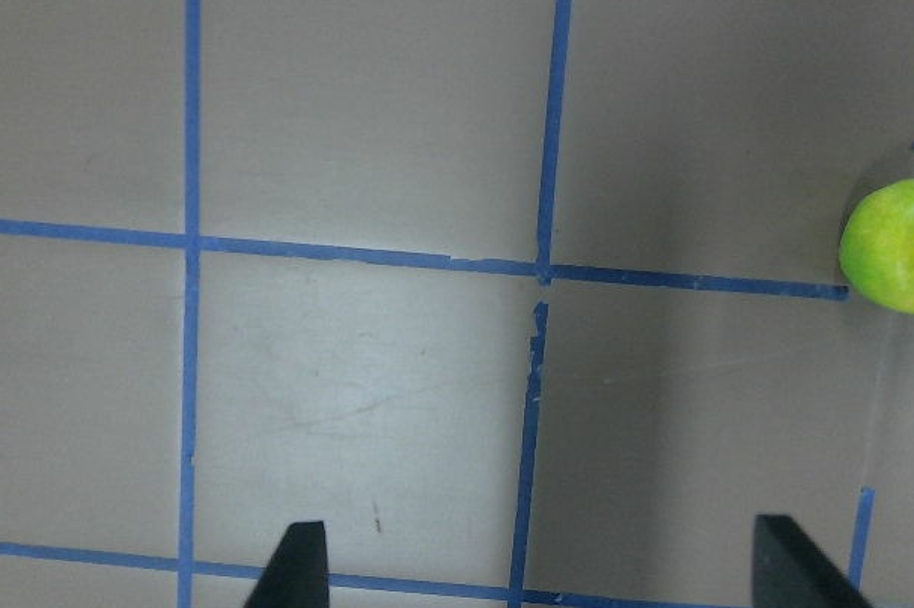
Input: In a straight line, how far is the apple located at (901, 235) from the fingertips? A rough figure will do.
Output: 0.35m
